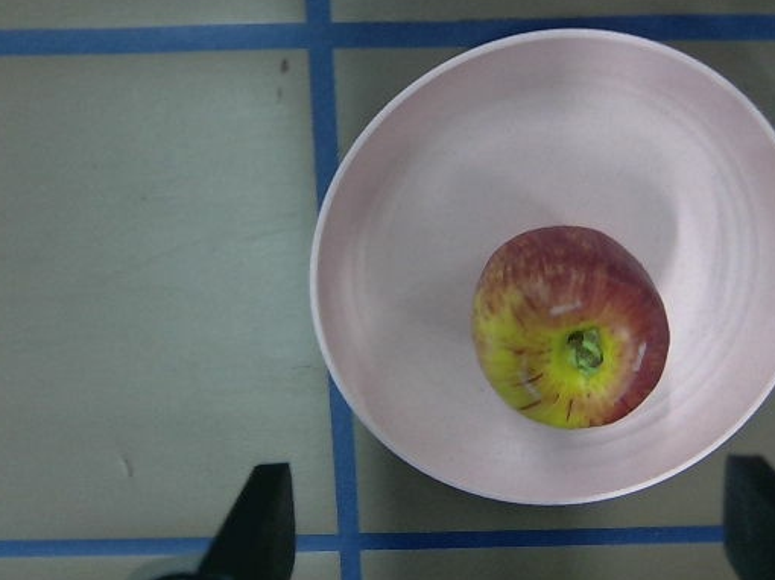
the apple or the plate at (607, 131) nearest fingertips	The apple.
